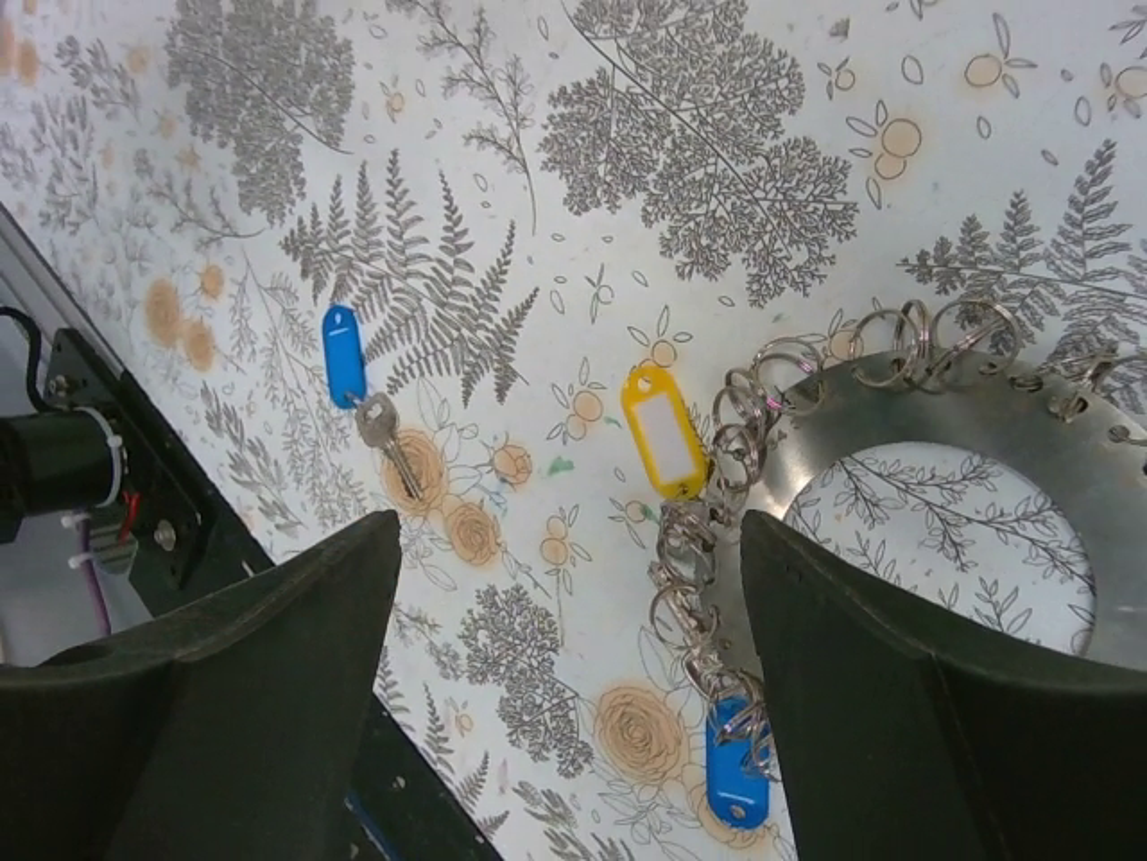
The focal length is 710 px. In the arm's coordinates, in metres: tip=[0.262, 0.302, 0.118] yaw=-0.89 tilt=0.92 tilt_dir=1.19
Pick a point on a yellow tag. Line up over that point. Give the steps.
Yellow tag: pixel (664, 431)
Going straight down, the gripper lands at: (737, 467)
Gap right in the picture ≈ -0.025 m
Gap up in the picture ≈ 0.012 m
Picture right, in the arm's axes = (cos(yaw), sin(yaw)) = (cos(-0.89), sin(-0.89)) = (0.629, -0.777)
Picture up, in the arm's axes = (-sin(yaw), cos(yaw)) = (0.777, 0.629)
Move = gap right * picture right + gap up * picture up = -0.025 * (0.629, -0.777) + 0.012 * (0.777, 0.629) = (-0.006, 0.027) m
Target = tip + move = (0.262, 0.302) + (-0.006, 0.027) = (0.256, 0.329) m
Length of the move = sqrt((-0.006)^2 + 0.027^2) = 0.028 m
Lined up to begin with (within 0.02 m)? 0.028 >= 0.02, so no
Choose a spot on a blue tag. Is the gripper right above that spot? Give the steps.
Blue tag: pixel (341, 327)
Going straight down, the gripper lands at: (737, 467)
Gap right in the picture ≈ -0.190 m
Gap up in the picture ≈ 0.053 m
Picture right, in the arm's axes = (cos(yaw), sin(yaw)) = (cos(-0.89), sin(-0.89)) = (0.629, -0.777)
Picture up, in the arm's axes = (-sin(yaw), cos(yaw)) = (0.777, 0.629)
Move = gap right * picture right + gap up * picture up = -0.190 * (0.629, -0.777) + 0.053 * (0.777, 0.629) = (-0.078, 0.181) m
Target = tip + move = (0.262, 0.302) + (-0.078, 0.181) = (0.184, 0.483) m
Length of the move = sqrt((-0.078)^2 + 0.181^2) = 0.197 m
Lined up (within 0.02 m)? 0.197 >= 0.02, so no
